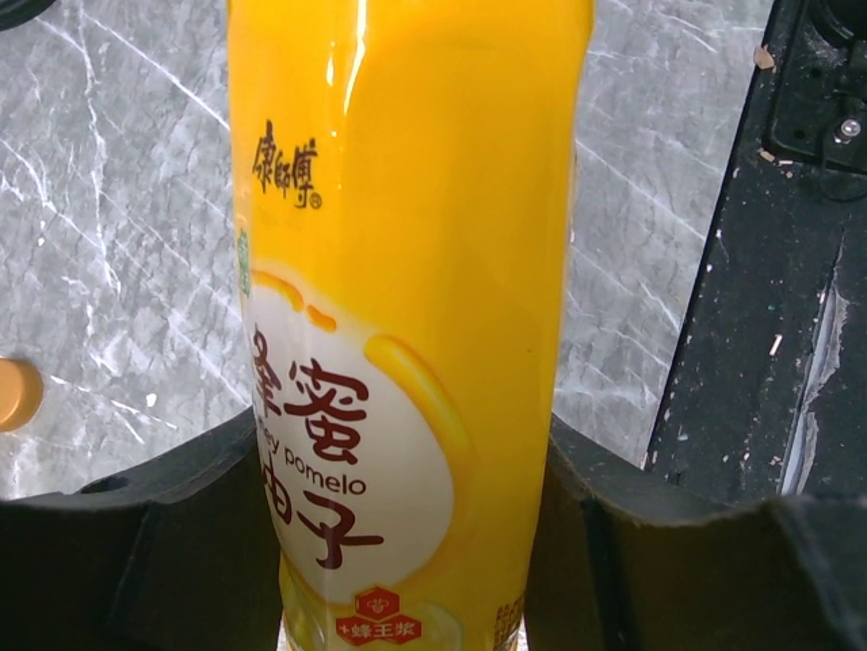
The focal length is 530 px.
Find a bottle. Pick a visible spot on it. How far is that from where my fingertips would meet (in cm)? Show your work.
Where the fingertips would meet: pixel (410, 392), depth ~ 14.9 cm
Bottle: pixel (404, 145), depth ~ 5.5 cm
Forward = object depth - fingertip depth = 5.5 - 14.9 = -9.4 cm
Right of the fingertips ~ 0.3 cm
Down from the fingertips ~ -3.7 cm
Total distance = sqrt(forward**2 + right**2 + down**2) = sqrt((-9.4)**2 + 0.3**2 + (-3.7)**2) = 10.1 cm
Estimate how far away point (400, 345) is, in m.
0.064
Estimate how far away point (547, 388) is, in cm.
7.6
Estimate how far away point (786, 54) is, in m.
0.303
